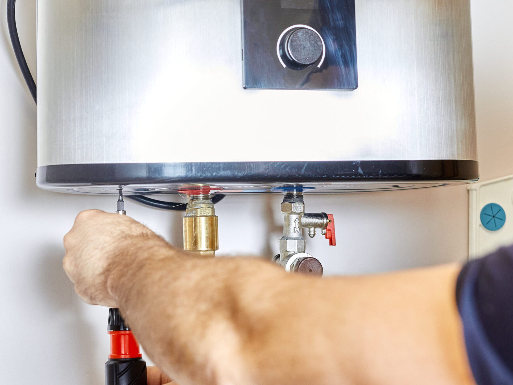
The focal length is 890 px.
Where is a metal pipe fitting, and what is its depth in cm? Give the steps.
Location: (296, 235)
Endpoints: (296, 191), (300, 272)
Apparent size = sqrt((300 - 296)**2 + (272 - 191)**2) = 81 px
Physical size ~ 9.1 cm
Distance = focal length * physical size / apparent size = 890 * 9.1 / 81 = 100.0 cm
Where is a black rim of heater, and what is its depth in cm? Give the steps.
Location: (253, 173)
Endpoints: (36, 173), (478, 170)
Apparent size = sqrt((478 - 36)**2 + (173 - 170)**2) = 442 px
Physical size ~ 41.8 cm
Distance = focal length * physical size / apparent size = 890 * 41.8 / 442 = 84.2 cm
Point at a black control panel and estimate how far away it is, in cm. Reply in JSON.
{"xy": [298, 16], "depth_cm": 86.0}
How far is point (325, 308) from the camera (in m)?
0.593
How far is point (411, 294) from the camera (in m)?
0.578
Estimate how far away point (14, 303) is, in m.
1.007
